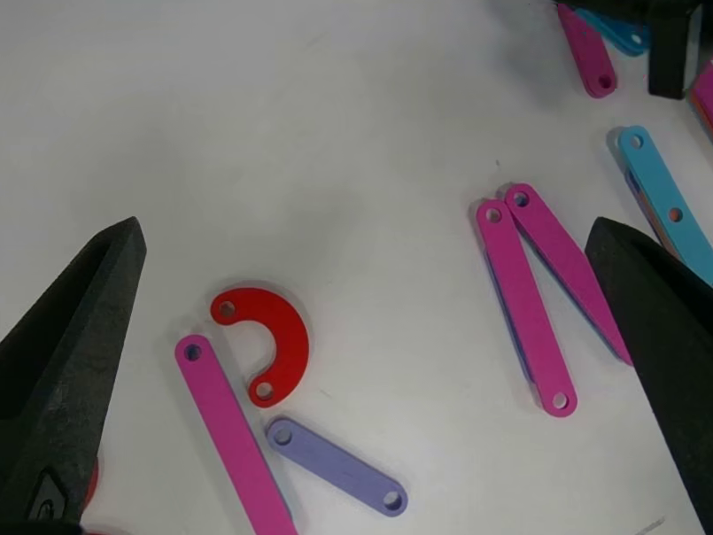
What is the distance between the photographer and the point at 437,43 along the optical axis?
1.169 ft

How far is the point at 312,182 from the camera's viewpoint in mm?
337

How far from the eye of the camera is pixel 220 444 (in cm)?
30.5

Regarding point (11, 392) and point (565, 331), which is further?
point (565, 331)

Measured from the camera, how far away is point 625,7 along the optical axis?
0.876ft

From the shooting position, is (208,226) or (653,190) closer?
(208,226)

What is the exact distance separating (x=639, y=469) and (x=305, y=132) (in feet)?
0.92

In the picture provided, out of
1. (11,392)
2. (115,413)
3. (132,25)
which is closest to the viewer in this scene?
(11,392)

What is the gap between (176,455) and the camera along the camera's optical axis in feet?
1.02

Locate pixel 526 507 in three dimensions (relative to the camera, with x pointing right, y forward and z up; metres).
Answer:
(0.097, 0.332, -0.137)

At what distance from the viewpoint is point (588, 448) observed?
341 mm

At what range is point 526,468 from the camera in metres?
0.34

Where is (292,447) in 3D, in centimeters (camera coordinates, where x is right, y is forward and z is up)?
(-3.6, 31.5, -9.9)

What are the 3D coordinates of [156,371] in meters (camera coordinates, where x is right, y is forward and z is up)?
(-0.112, 0.315, -0.058)

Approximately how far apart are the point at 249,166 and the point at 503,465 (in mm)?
227

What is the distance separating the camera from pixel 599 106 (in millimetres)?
365

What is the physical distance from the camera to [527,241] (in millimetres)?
347

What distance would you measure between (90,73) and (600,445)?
1.220ft

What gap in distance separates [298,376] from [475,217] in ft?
0.46

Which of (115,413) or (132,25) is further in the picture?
(132,25)

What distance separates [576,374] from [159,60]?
310 millimetres

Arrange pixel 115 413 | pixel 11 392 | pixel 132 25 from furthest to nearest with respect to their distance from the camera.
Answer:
pixel 132 25, pixel 115 413, pixel 11 392

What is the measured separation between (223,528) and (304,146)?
0.22 metres
